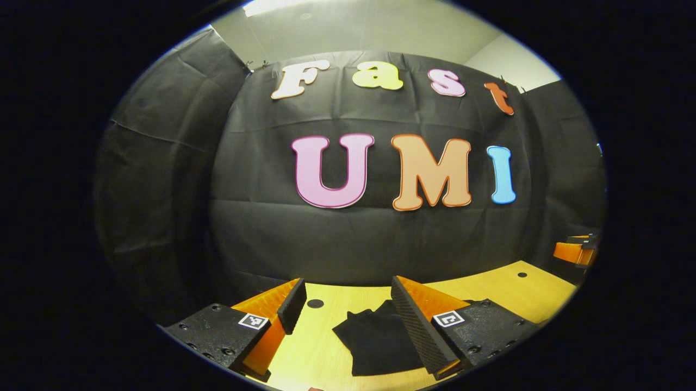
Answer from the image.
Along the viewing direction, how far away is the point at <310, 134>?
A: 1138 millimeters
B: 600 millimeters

B: 600 millimeters

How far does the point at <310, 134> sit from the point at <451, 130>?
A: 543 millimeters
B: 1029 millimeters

A: 543 millimeters

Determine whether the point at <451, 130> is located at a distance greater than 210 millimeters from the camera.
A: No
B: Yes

B: Yes

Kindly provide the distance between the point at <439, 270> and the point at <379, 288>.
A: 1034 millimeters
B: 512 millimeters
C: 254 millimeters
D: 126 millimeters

C: 254 millimeters

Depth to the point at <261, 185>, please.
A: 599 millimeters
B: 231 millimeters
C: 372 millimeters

A: 599 millimeters

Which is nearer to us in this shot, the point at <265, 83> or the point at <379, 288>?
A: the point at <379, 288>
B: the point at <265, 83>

A: the point at <379, 288>

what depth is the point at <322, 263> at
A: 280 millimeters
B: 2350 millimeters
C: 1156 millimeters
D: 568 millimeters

D: 568 millimeters

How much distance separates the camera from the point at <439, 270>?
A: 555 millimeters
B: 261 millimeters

A: 555 millimeters

